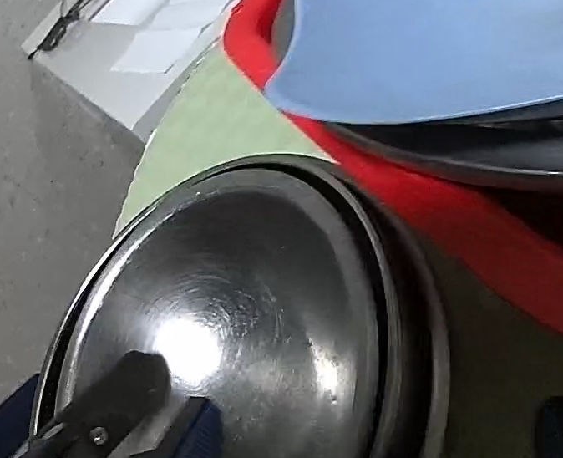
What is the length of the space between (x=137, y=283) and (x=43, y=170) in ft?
5.340

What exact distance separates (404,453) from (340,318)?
0.033 metres

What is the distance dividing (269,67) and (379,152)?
7.1 centimetres

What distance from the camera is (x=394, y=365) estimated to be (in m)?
0.099

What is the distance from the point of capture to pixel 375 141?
94mm

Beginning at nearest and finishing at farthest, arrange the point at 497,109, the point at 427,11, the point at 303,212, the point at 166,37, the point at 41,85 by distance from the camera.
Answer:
1. the point at 497,109
2. the point at 303,212
3. the point at 427,11
4. the point at 166,37
5. the point at 41,85

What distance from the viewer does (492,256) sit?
8.0 cm

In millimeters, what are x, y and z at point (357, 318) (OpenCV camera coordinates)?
(16, 19, 109)

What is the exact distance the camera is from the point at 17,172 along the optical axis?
1.533 meters

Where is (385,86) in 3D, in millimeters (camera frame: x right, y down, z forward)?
(21, -30, 105)

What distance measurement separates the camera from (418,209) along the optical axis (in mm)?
93

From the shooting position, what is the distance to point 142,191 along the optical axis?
315mm

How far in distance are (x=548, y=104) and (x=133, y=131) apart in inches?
22.19

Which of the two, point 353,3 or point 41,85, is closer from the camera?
point 353,3

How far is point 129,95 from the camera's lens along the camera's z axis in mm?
642

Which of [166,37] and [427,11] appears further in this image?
[166,37]

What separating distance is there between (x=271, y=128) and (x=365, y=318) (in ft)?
0.603

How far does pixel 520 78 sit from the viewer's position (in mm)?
131

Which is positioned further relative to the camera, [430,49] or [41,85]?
[41,85]

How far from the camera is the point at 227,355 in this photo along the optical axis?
0.130 m

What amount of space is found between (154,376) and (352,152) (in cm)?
8.4

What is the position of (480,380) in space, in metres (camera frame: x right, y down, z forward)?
(0.059, 0.046, 0.142)

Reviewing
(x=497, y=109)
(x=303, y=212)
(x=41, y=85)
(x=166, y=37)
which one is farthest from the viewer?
(x=41, y=85)
